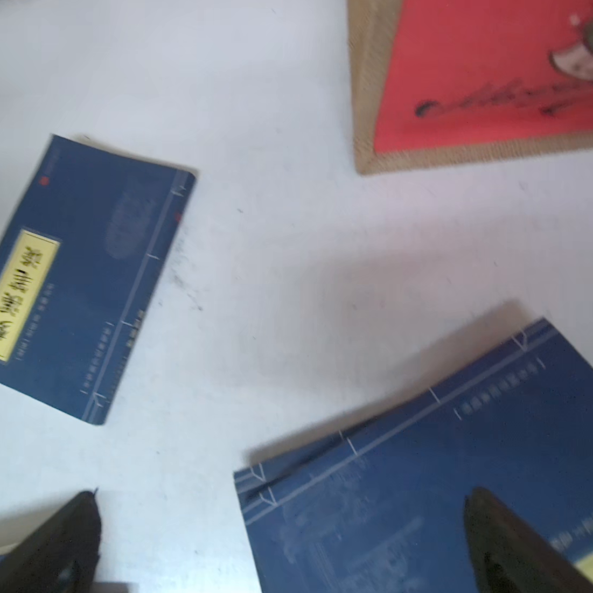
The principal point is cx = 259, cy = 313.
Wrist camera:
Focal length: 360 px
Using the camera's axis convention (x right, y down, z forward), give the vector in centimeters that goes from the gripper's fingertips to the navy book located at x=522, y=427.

11.9, 0.3, 7.9

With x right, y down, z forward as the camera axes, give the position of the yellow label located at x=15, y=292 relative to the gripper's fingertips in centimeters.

-20.7, -6.2, 19.3

